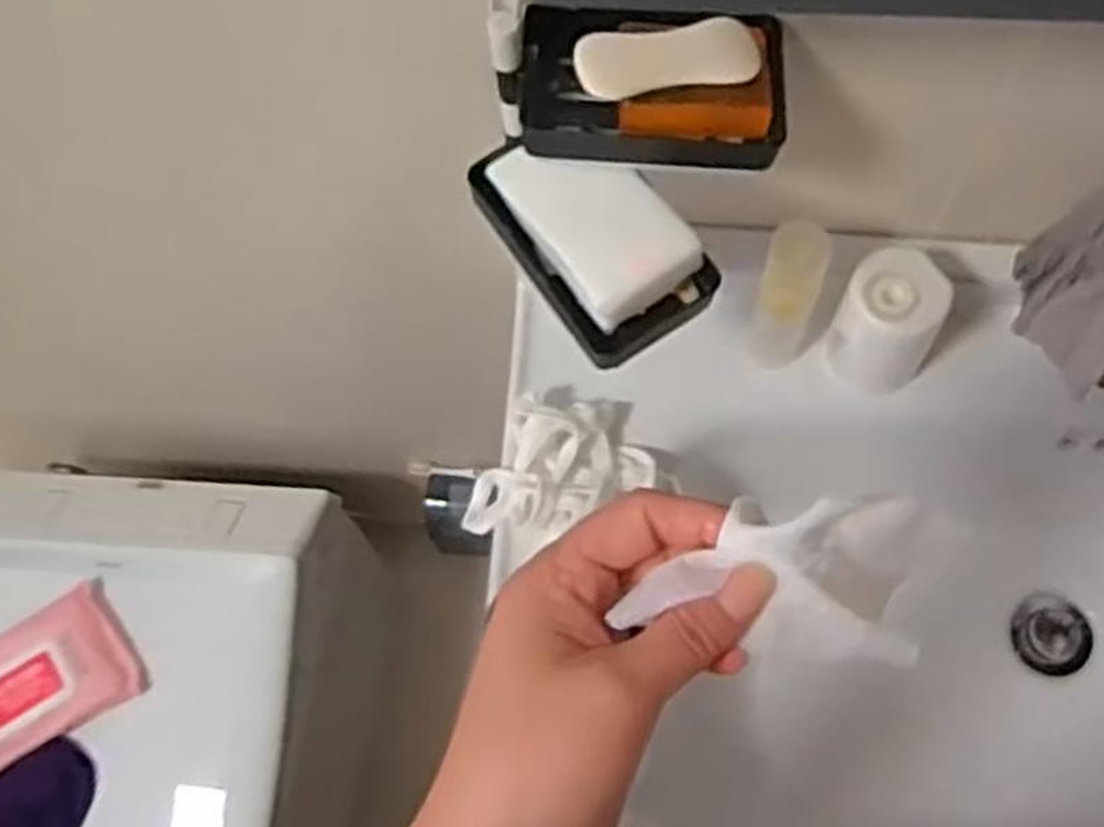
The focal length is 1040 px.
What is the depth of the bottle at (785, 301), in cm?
63.5
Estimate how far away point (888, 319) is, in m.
0.636
